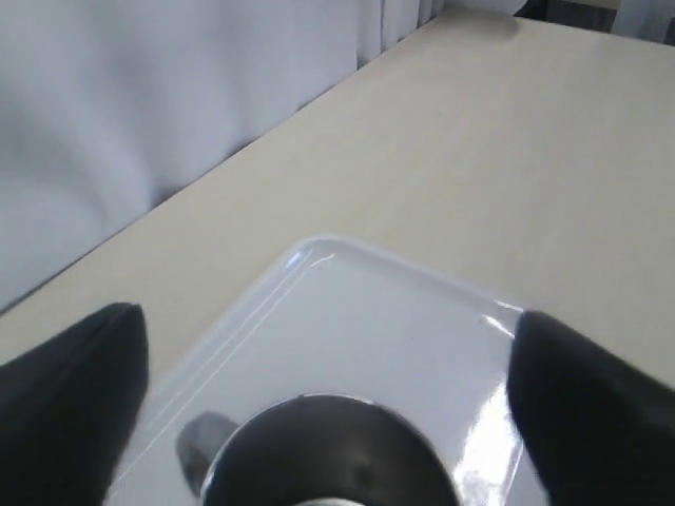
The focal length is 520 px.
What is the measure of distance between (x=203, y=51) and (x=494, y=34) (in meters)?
0.46

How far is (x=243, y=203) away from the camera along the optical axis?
0.42 metres

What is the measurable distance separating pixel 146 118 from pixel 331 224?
0.16m

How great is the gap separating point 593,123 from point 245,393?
428 millimetres

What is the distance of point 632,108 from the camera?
54.2cm

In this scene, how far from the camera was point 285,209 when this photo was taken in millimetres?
412

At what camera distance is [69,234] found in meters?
0.35

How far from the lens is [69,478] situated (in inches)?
3.54

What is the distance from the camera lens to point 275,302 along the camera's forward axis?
0.33 m

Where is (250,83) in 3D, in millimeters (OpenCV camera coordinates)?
(-77, -132, 470)

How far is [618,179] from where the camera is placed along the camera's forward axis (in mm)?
439

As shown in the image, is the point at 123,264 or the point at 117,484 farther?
the point at 123,264

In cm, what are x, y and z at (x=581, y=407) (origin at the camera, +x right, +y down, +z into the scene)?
(4.3, 3.1, 9.2)

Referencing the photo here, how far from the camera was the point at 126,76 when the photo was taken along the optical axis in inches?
13.99

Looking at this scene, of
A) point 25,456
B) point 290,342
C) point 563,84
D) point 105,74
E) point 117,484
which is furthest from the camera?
point 563,84

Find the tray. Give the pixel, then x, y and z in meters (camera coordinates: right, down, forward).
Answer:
[402, 326], at (0.041, 0.059, 0.317)

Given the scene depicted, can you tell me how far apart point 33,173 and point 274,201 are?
0.17 meters

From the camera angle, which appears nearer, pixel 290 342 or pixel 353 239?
pixel 290 342
